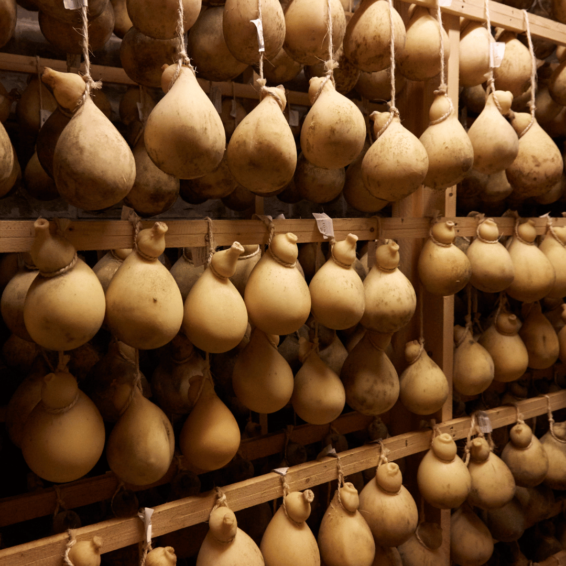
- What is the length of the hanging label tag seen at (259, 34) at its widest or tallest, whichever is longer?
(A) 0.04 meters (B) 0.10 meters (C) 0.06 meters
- (C) 0.06 meters
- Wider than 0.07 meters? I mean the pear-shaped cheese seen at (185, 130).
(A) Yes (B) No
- (A) Yes
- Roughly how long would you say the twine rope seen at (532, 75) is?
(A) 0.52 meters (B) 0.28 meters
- (B) 0.28 meters
